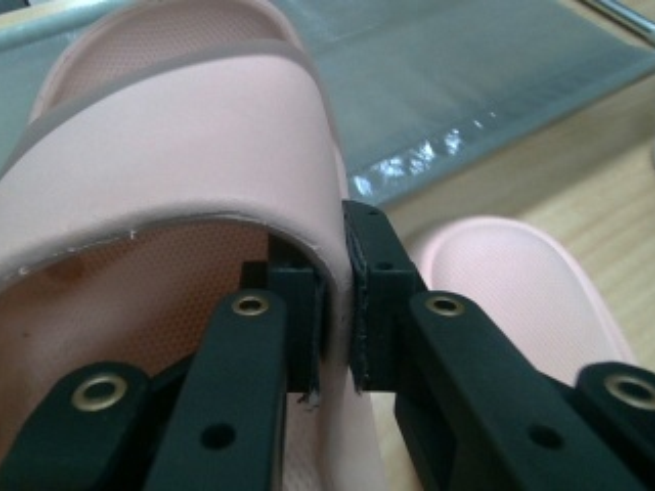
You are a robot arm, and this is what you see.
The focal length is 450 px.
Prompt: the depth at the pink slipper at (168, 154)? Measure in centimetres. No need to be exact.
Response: roughly 9 cm

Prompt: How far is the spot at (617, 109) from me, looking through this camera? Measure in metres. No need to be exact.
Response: roughly 0.30 m

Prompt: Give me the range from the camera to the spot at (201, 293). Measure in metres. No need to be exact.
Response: roughly 0.14 m

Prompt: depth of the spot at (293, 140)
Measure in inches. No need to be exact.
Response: roughly 4 in

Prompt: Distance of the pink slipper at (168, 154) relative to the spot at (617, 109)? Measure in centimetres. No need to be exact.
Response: roughly 32 cm

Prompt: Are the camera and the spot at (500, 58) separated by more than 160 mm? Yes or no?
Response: yes

